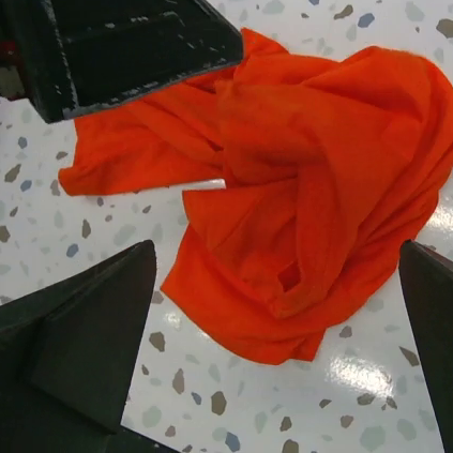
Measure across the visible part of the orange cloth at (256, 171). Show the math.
True span ~ 24.4 cm
Endpoints: (176, 257), (375, 47)
Span in pixels = sqrt((375 - 176)**2 + (257 - 47)**2) = 289 px
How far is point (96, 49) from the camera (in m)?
0.135
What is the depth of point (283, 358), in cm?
33.6
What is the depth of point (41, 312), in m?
0.084
